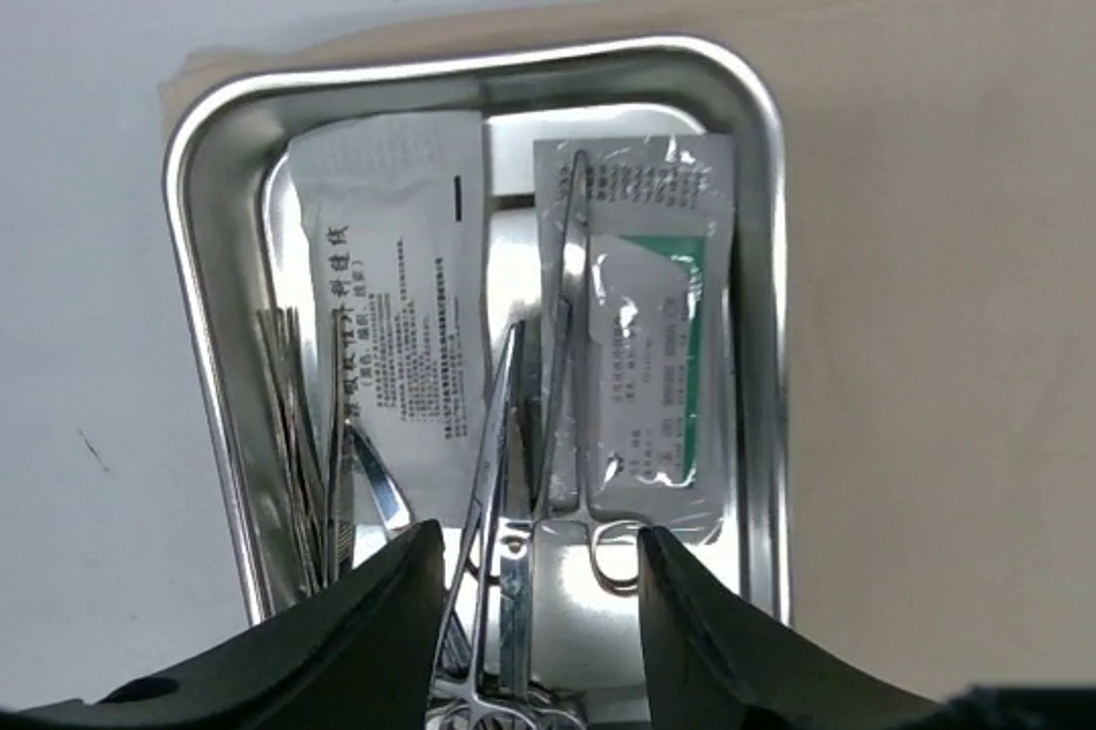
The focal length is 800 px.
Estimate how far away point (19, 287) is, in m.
0.25
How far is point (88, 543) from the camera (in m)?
0.28
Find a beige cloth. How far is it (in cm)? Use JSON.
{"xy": [1005, 125], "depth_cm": 23.2}
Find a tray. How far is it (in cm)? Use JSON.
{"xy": [661, 84], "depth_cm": 21.8}
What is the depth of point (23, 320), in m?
0.26
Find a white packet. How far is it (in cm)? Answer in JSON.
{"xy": [391, 186], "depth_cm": 23.4}
